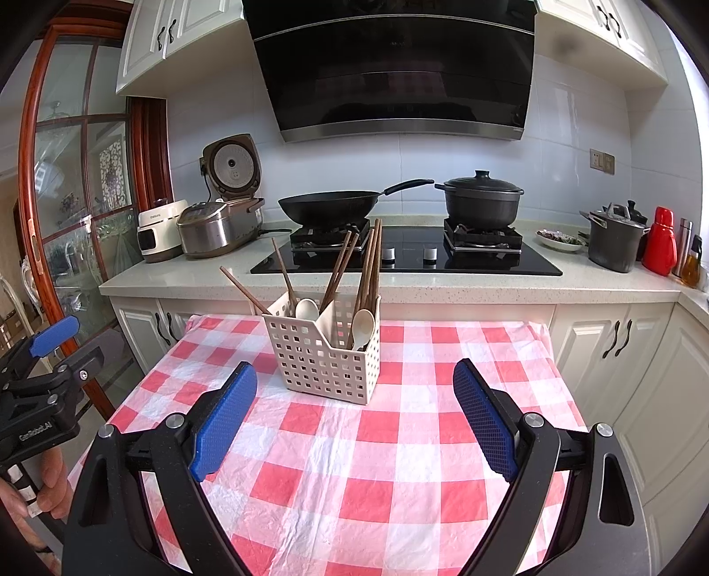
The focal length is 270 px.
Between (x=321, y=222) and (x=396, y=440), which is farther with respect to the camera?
(x=321, y=222)

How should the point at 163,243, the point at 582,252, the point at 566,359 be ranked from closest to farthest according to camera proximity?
1. the point at 566,359
2. the point at 582,252
3. the point at 163,243

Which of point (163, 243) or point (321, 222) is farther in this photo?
point (163, 243)

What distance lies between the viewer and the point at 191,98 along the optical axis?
907 millimetres

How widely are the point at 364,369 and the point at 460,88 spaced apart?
0.89m

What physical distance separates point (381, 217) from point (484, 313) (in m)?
0.65

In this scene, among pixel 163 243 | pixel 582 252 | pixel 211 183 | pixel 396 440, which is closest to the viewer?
pixel 396 440

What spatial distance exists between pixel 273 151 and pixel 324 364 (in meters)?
0.99

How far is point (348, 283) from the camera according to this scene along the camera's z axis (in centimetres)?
57.3

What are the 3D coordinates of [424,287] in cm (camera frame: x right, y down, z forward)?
(13.6, -1.1, 53.0)

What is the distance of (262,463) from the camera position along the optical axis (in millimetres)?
293

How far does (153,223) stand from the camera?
82.6cm

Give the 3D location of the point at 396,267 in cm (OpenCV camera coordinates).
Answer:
(9.1, -5.7, 61.7)

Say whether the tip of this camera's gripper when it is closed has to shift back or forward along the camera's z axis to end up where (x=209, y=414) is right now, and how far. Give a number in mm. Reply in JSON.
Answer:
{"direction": "back", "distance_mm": 59}

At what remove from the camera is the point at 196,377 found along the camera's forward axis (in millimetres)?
448

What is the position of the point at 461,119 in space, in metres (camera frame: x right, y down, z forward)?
(0.362, -0.599, 0.757)

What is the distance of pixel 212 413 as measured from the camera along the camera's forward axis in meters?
0.07

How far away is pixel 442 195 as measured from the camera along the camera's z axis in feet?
3.28

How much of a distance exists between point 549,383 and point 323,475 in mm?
387

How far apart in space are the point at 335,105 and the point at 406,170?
1.217 ft

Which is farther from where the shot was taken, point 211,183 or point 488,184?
point 211,183

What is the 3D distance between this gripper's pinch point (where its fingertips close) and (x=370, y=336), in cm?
23.8

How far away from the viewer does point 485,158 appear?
2.938 ft

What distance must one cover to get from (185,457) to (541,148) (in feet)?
4.22

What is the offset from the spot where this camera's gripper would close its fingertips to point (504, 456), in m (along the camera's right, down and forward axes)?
(0.041, 0.009, -0.071)

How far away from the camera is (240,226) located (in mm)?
885

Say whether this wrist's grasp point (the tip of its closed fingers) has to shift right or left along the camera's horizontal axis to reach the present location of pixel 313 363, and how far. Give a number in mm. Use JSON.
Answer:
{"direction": "left", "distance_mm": 61}
